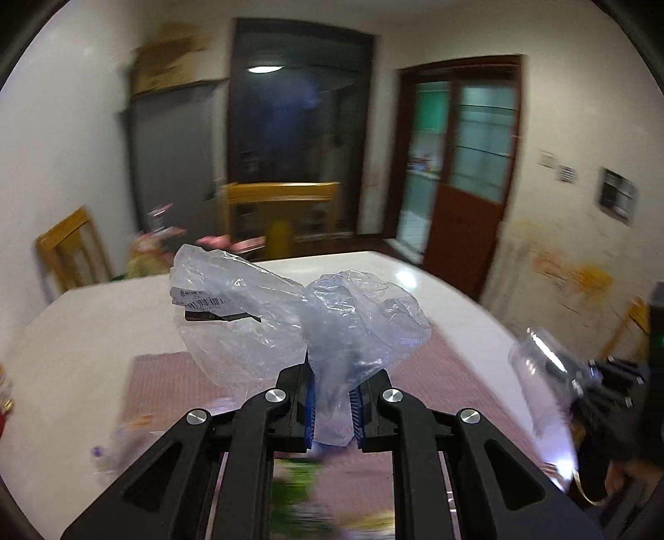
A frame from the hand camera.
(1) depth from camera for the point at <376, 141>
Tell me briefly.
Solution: Around 249.8 cm.
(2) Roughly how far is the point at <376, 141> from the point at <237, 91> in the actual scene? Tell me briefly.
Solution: ~155.9 cm
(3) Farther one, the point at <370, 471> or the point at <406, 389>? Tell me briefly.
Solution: The point at <406, 389>.
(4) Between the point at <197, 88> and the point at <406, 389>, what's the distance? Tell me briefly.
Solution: Approximately 183.6 cm.
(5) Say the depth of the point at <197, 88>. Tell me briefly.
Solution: 110.8 cm from the camera.
